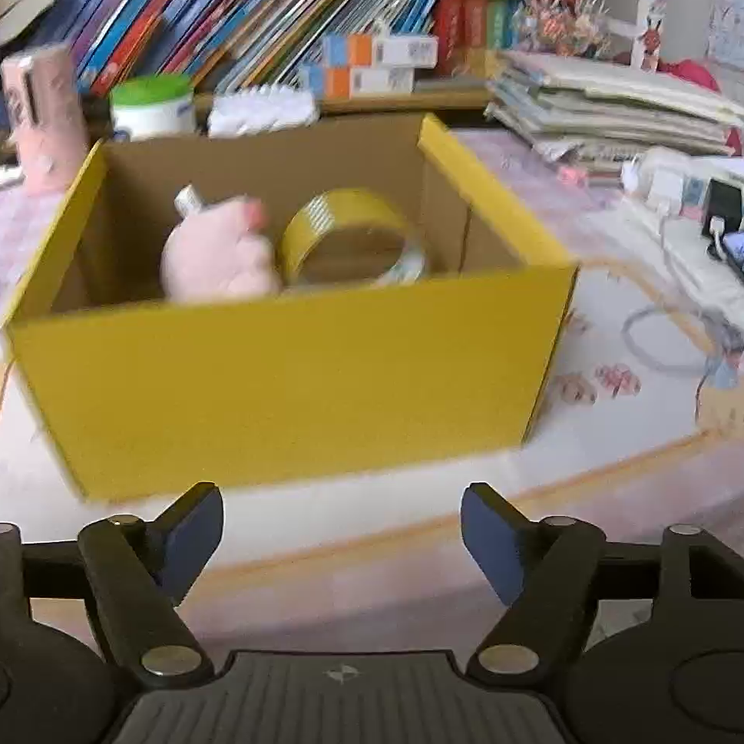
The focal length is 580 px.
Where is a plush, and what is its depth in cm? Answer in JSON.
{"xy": [216, 257], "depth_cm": 34.6}
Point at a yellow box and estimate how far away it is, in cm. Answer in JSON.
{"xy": [152, 396], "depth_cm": 24.0}
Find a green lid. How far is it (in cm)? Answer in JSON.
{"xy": [160, 87], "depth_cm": 56.3}
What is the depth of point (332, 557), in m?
0.265
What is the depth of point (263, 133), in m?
0.387
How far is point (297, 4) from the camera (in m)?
0.670
